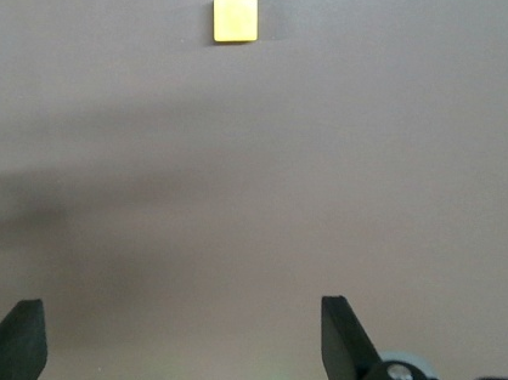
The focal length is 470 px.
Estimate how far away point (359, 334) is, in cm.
12.3
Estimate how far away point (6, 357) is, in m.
0.121
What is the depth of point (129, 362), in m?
0.689
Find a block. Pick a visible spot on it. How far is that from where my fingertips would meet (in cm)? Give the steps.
Where the fingertips would meet: at (183, 305), depth ≈ 16.4 cm
Block: at (233, 11), depth ≈ 54.1 cm
Forward = object depth − fingertip depth = 54.1 − 16.4 = 37.7 cm
Right of the fingertips ≈ 3.3 cm
Down from the fingertips ≈ -20.1 cm
Total distance = √(forward² + right² + down²) = √(37.7² + 3.3² + (-20.1)²) = 42.9 cm
